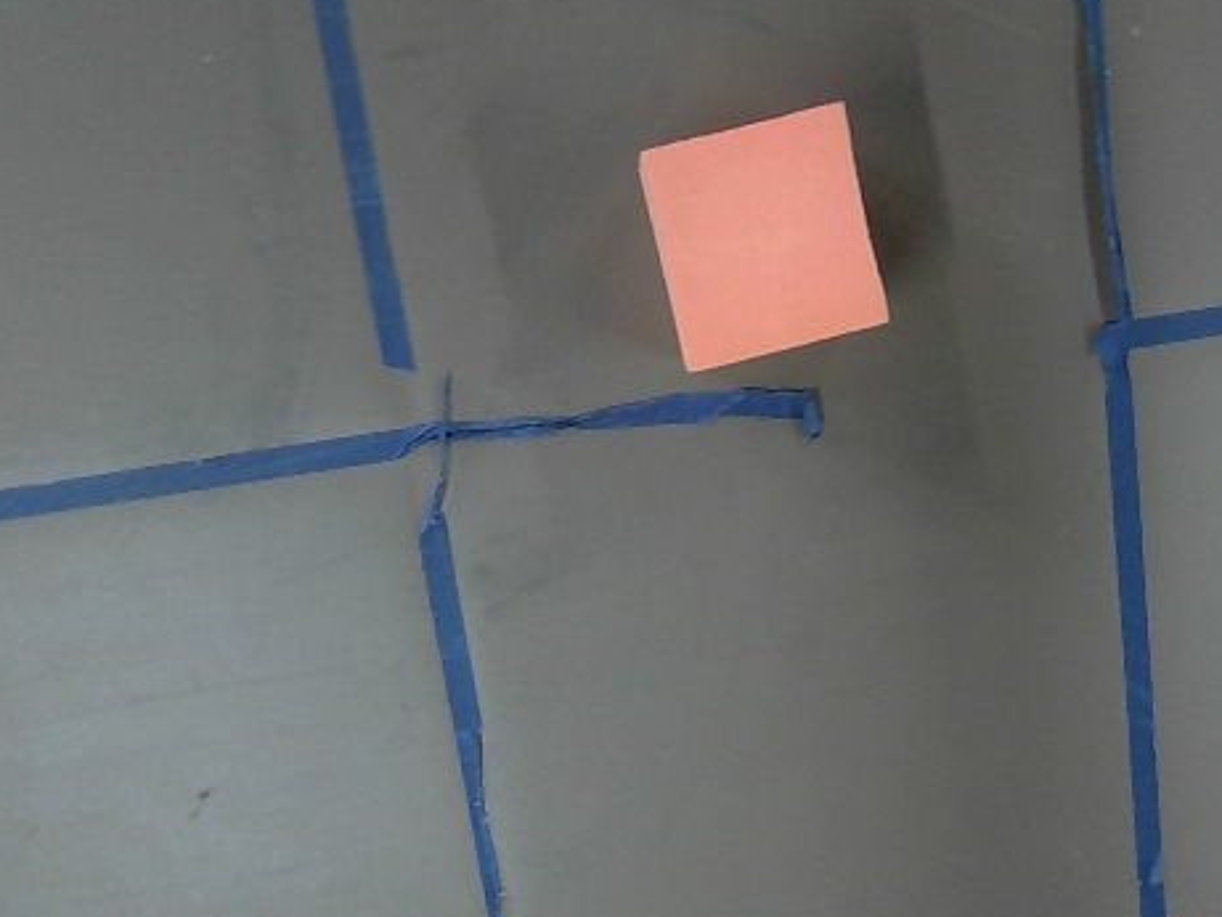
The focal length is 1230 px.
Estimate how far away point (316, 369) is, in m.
0.398
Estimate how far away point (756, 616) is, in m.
0.429
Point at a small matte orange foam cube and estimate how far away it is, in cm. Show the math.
Location: (767, 253)
Endpoints: (739, 128), (790, 344)
Span in the image = √((790 - 739)² + (344 - 128)²) = 222 px
Actual span ≈ 6.1 cm
Distance = focal length · actual span / span in the image = 1230 · 6.1 / 222 = 33.8 cm
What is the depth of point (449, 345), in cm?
40.0
